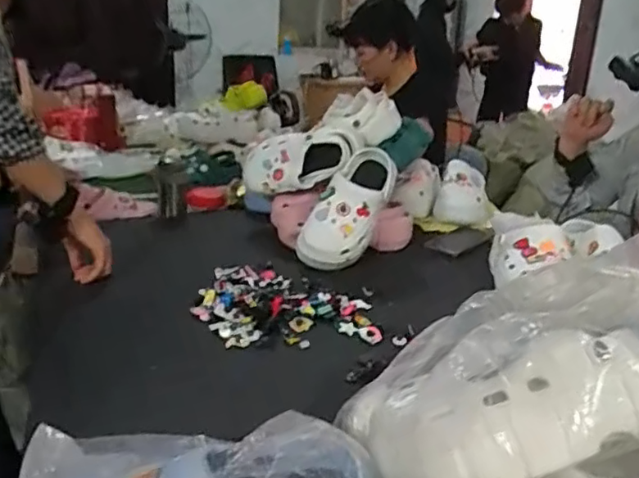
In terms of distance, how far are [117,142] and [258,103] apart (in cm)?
60.4

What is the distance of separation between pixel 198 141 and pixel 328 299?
4.489ft

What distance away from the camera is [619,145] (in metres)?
1.312

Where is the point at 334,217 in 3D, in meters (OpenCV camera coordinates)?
(0.026, -0.038, 1.050)

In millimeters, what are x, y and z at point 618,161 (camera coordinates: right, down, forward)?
(656, -170, 1319)

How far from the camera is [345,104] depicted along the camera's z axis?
138.3 centimetres

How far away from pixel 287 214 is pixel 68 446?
776 millimetres

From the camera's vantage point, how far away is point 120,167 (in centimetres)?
187.6

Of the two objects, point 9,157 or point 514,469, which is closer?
point 514,469

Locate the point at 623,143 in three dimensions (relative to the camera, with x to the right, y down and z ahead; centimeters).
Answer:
(65.8, -20.6, 130.2)

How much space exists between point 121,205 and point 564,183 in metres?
1.032

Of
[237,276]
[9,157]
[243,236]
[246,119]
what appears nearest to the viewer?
[9,157]

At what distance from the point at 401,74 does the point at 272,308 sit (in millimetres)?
1438

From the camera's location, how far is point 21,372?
144.8 cm

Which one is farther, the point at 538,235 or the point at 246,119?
the point at 246,119

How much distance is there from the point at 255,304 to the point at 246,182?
1.563 feet

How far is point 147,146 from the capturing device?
2.542 m

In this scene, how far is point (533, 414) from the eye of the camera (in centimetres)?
42.2

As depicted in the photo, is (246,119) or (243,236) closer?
(243,236)

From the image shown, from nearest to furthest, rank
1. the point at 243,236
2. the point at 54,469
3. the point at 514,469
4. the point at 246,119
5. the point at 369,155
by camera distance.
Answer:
1. the point at 514,469
2. the point at 54,469
3. the point at 369,155
4. the point at 243,236
5. the point at 246,119

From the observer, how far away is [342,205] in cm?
105.2

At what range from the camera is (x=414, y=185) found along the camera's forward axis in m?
1.399

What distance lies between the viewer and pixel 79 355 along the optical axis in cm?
145.3
